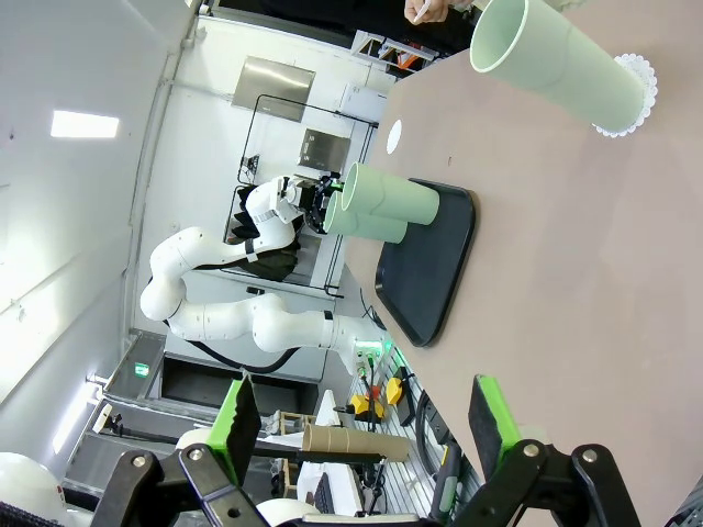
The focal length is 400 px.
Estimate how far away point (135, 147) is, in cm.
350.0
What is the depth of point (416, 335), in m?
0.66
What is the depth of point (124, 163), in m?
3.35
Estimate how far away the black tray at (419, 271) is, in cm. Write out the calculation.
Physical size ≈ 26.5 cm
Opposite edges: (399, 326), (447, 185)
Apparent size = √((447 - 399)² + (326 - 185)²) = 149 px
Depth = focal length · physical size / apparent size = 400 · 26.5 / 149 = 71.1 cm
